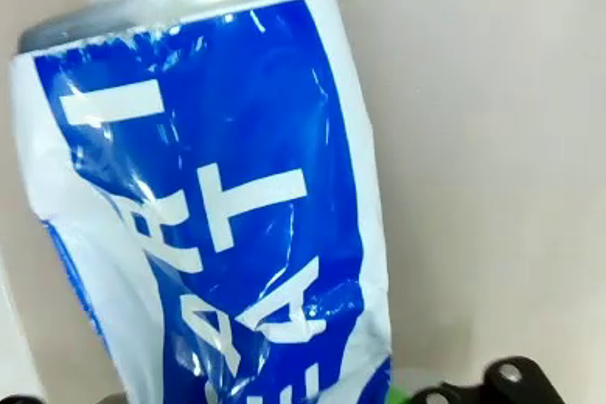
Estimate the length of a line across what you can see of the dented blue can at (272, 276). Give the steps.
True span ≈ 5.4 cm
Opposite edges: (80, 299), (386, 263)
Apparent span = √((386 - 80)² + (299 - 263)²) = 308 px
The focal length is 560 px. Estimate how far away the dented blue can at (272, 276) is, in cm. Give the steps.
Distance from the camera = focal length · true span / apparent span = 560 · 5.4 / 308 = 9.8 cm
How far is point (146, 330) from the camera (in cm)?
9.6
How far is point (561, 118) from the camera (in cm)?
12.2
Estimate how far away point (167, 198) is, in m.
0.090
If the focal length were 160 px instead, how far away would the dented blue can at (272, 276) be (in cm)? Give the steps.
Distance from the camera = focal length · true span / apparent span = 160 · 5.4 / 308 = 2.8 cm
